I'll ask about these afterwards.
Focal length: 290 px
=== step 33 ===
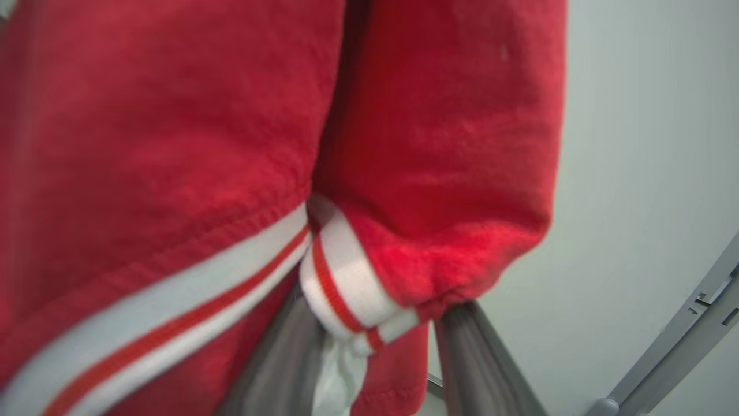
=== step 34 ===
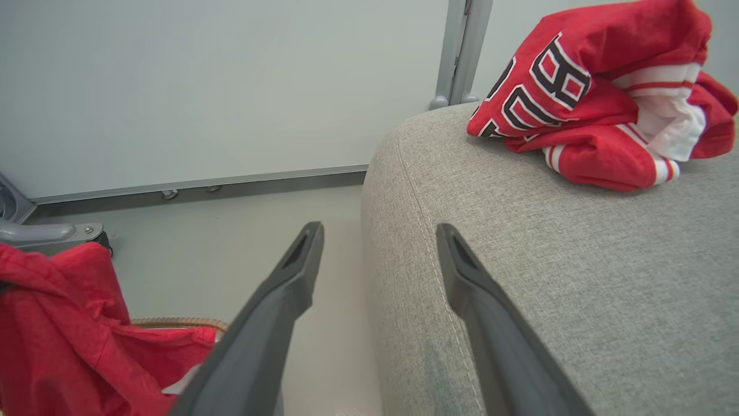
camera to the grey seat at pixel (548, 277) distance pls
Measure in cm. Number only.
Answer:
16.6
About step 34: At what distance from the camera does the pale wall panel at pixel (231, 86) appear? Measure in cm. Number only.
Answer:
52.3
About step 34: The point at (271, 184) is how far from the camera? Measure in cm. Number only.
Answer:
75.9
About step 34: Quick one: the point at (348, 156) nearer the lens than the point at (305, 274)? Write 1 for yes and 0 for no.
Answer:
0
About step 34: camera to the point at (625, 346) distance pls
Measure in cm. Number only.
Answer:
13.3
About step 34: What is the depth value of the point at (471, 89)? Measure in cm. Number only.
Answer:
59.9
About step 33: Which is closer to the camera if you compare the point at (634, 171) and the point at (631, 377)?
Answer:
point at (634, 171)
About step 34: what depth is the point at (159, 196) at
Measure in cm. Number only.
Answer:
72.9
